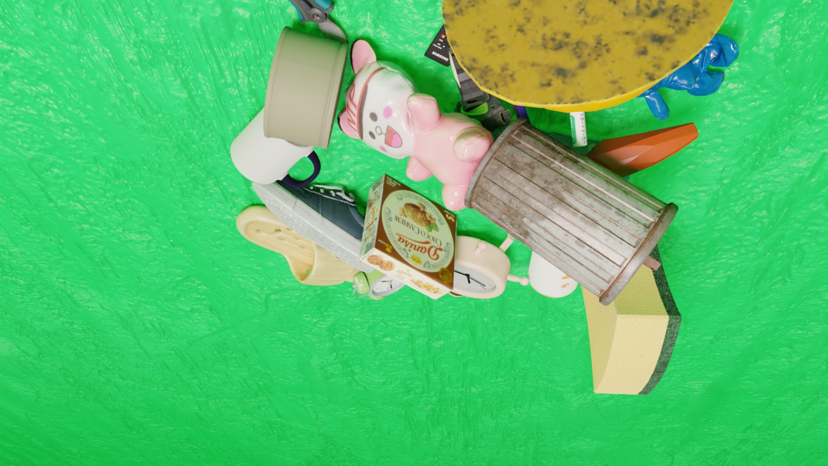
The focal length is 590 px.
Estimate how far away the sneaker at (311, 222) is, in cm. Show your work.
Edges: (259, 198), (372, 268)
Actual size across the view ≈ 20.2 cm
Size in the image = √((372 − 259)² + (268 − 198)²) = 133 px
Distance from the camera = focal length × actual size ÷ size in the image = 590 × 20.2 ÷ 133 = 89.6 cm
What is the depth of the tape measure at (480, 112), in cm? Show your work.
Edges: (460, 100), (506, 126)
Actual size across the view ≈ 6.5 cm
Size in the image = √((506 − 460)² + (126 − 100)²) = 53 px
Distance from the camera = focal length × actual size ÷ size in the image = 590 × 6.5 ÷ 53 = 72.4 cm
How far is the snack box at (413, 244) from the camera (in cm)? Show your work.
Edges: (383, 175), (438, 298)
Actual size across the view ≈ 19.9 cm
Size in the image = √((438 − 383)² + (298 − 175)²) = 135 px
Distance from the camera = focal length × actual size ÷ size in the image = 590 × 19.9 ÷ 135 = 87.0 cm
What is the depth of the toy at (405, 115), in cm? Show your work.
Edges: (351, 47), (489, 148)
Actual size across the view ≈ 20.6 cm
Size in the image = √((489 − 351)² + (148 − 47)²) = 171 px
Distance from the camera = focal length × actual size ÷ size in the image = 590 × 20.6 ÷ 171 = 71.1 cm
